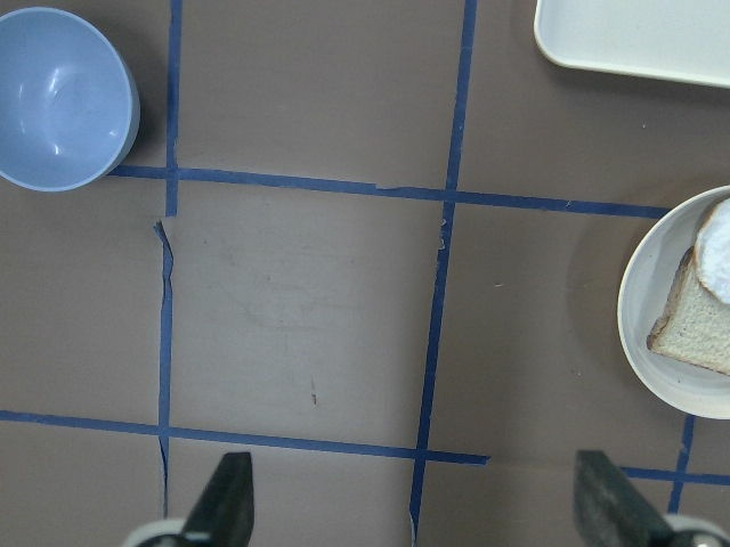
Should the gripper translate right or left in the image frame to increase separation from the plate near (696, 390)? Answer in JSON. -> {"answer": "left"}
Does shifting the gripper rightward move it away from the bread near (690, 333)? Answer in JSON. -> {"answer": false}
